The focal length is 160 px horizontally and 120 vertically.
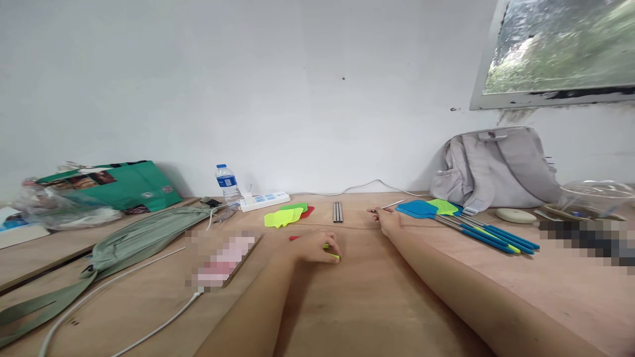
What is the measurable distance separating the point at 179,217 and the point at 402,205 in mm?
775

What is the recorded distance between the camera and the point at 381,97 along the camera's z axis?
1.885ft

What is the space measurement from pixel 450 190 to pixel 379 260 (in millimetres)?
447

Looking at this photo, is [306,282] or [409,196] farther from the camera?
[409,196]

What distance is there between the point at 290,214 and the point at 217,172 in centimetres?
36.2

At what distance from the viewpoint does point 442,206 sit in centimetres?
54.7

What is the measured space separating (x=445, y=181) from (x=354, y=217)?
380 mm

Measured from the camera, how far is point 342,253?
1.183 ft

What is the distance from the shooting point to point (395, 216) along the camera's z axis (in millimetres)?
426

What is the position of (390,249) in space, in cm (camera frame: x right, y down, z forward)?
(16.1, 21.7, 37.3)

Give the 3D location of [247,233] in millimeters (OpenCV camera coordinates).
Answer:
(-227, 212, 479)

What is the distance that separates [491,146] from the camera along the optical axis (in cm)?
58.0

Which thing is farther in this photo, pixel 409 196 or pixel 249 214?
pixel 409 196

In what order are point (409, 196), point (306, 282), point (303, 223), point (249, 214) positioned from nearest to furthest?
point (306, 282) → point (303, 223) → point (249, 214) → point (409, 196)

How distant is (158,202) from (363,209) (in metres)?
0.87

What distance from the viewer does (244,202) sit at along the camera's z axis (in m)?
0.62

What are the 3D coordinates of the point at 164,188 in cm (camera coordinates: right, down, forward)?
(-70.3, 5.1, 70.6)

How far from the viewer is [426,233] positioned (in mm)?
426

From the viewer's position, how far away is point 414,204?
0.59 metres

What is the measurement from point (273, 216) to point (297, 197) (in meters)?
0.21

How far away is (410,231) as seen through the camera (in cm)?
44.3

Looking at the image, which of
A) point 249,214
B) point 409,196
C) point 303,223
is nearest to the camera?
point 303,223
